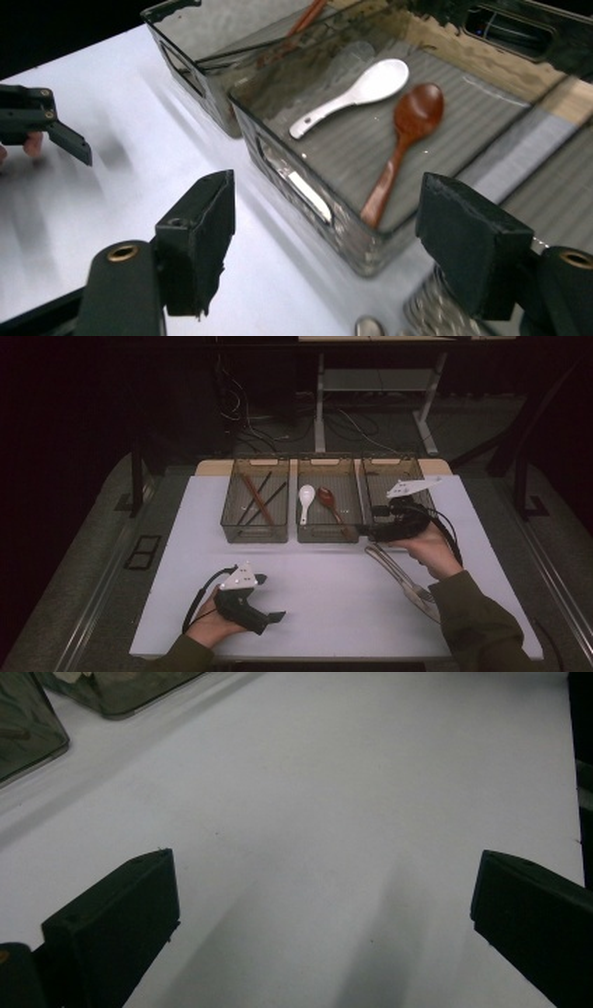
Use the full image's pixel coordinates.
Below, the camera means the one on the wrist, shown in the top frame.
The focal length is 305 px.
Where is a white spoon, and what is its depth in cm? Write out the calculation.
Position in the image: (354, 95)
Edge pixels: (291, 134), (405, 65)
Size in pixels = √((405 − 291)² + (134 − 65)²) = 133 px
True size ≈ 13.4 cm
Depth = focal length × true size / size in pixels = 305 × 13.4 / 133 = 30.7 cm
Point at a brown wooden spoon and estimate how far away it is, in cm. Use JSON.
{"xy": [405, 143], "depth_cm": 25.8}
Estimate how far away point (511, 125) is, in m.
0.182
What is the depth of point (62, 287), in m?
0.227
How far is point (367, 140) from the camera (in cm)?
28.0
